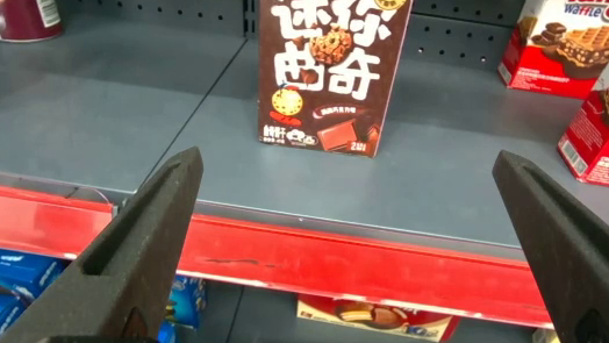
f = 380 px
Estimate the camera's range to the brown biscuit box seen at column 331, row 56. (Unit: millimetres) About 246 mm
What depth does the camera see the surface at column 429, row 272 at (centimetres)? About 22.9 cm
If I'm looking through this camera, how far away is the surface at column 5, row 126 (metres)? About 0.288 m
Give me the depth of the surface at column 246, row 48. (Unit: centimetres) About 44.4 cm
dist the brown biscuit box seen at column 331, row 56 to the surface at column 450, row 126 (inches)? About 5.9 in
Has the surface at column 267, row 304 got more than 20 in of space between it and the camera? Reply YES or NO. YES
